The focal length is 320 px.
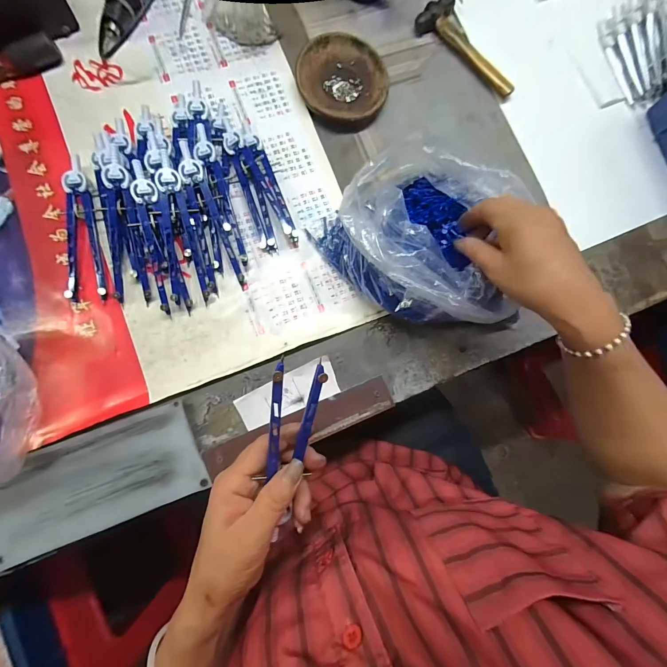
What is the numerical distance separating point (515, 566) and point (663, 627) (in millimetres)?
67

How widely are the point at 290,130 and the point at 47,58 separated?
0.925 ft

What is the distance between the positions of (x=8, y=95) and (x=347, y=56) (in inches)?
15.55

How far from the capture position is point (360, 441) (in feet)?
1.491

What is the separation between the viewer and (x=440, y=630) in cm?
17.7

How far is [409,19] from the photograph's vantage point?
432mm

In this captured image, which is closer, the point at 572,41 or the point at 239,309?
the point at 239,309

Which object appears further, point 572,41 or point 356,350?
point 572,41

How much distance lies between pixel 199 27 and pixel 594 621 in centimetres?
65.4

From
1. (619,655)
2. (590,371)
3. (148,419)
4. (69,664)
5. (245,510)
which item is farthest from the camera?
(69,664)

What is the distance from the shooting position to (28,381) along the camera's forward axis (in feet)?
0.930

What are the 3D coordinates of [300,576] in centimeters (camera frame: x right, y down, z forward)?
(-2.5, 18.4, 24.3)

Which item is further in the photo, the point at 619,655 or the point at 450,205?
the point at 450,205

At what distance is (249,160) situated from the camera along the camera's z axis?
1.180 feet

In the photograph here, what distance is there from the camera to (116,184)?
0.326 meters

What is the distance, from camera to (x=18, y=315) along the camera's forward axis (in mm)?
334

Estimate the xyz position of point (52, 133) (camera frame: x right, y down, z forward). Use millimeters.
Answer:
(-318, -226, 363)

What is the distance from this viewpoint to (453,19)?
0.432 meters

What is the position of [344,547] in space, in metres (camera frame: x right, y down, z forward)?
(0.008, 0.166, 0.249)

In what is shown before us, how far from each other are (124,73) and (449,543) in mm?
583

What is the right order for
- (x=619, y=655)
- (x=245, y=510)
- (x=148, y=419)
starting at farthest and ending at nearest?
(x=148, y=419) → (x=245, y=510) → (x=619, y=655)

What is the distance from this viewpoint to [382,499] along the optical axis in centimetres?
32.2

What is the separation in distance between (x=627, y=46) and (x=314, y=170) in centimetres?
47.6
